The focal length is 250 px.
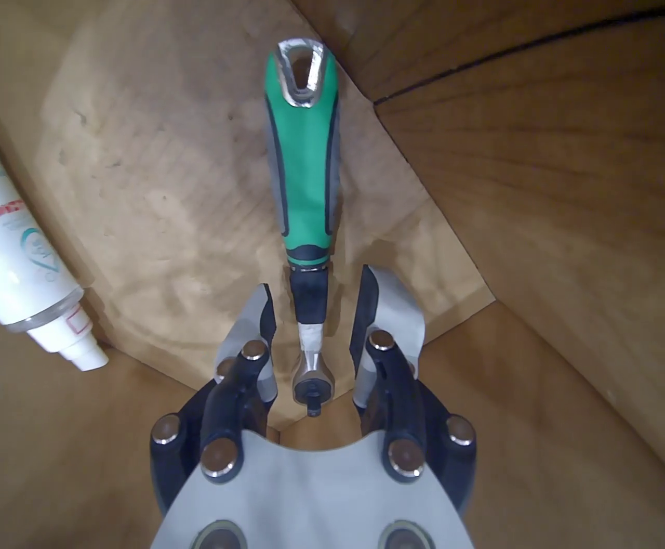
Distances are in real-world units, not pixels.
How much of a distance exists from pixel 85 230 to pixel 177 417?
12.5 cm

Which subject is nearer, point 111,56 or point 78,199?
point 111,56

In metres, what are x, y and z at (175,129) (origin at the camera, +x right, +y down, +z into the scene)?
(-0.065, -0.065, 0.108)

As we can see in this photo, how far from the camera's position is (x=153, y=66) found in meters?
0.095

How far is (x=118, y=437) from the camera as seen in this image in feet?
0.484

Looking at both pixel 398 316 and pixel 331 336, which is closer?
pixel 398 316

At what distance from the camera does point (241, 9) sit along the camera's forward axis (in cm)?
8.6

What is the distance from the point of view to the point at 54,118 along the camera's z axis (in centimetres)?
10.2

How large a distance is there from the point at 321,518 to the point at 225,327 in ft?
0.464

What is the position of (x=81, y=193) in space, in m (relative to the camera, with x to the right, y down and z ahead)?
(-0.122, -0.042, 0.121)

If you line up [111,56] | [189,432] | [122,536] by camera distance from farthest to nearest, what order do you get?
[122,536]
[111,56]
[189,432]

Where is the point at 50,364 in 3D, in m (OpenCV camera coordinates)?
(-0.170, 0.055, 0.149)

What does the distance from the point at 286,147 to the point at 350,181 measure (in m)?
0.043

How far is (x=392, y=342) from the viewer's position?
0.086m

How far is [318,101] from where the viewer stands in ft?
0.267

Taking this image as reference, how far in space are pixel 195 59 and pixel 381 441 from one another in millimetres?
147

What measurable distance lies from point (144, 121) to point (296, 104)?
0.245 feet

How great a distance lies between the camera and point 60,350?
0.450 ft

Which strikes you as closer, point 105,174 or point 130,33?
point 130,33

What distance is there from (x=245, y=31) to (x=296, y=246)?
0.283 ft

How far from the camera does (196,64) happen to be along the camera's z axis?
95mm

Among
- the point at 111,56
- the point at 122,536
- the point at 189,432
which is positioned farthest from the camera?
the point at 122,536

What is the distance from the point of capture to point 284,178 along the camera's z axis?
0.312 feet
